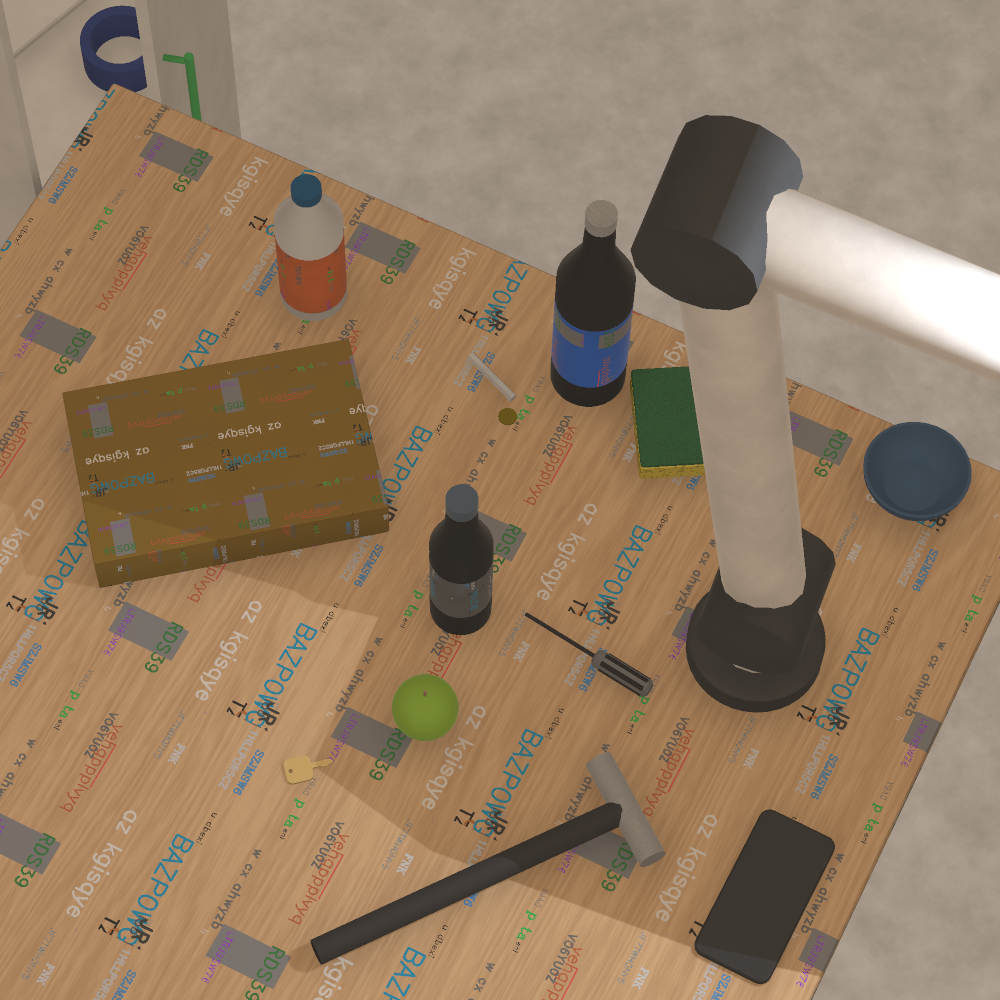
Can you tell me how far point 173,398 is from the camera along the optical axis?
3013mm

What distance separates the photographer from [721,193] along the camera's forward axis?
7.463 ft

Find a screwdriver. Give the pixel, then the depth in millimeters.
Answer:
[609,665], 2932 millimeters

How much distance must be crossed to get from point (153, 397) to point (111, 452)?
0.236 ft

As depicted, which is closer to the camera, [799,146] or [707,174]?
[707,174]

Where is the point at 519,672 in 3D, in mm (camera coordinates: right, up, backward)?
(19, -165, -2947)

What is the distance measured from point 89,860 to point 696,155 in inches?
38.11

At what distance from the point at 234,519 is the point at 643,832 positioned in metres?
0.495

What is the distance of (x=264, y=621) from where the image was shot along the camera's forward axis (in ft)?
9.733

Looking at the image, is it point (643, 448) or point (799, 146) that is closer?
point (643, 448)

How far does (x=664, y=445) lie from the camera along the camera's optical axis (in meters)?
3.025

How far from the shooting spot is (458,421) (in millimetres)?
3069

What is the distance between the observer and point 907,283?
2295 mm

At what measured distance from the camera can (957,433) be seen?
13.369ft

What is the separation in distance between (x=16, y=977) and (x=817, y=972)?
2.398ft

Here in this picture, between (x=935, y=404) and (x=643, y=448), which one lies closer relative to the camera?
(x=643, y=448)

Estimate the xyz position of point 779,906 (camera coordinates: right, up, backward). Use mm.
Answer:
(258, -375, -2836)

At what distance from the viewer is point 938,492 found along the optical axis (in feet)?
9.965
